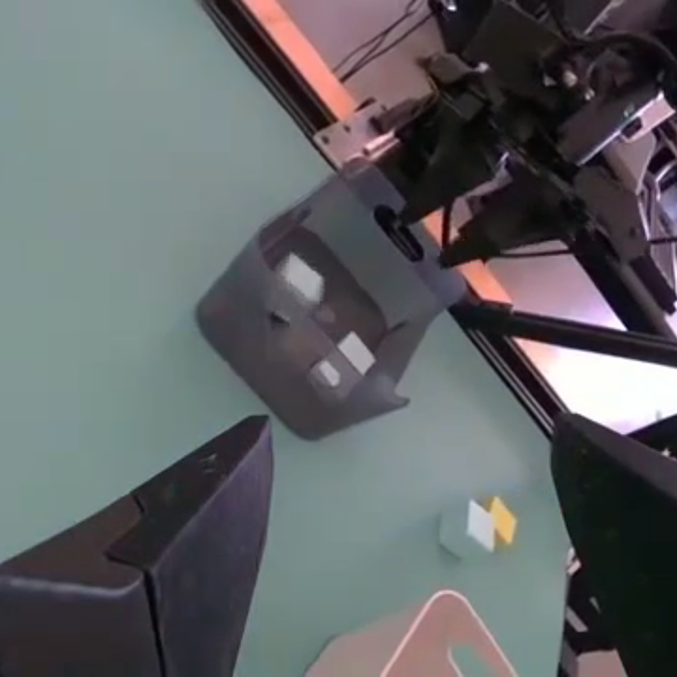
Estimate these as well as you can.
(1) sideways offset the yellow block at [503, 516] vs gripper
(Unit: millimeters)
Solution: 111 right
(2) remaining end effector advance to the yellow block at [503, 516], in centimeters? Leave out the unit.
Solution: 32.8
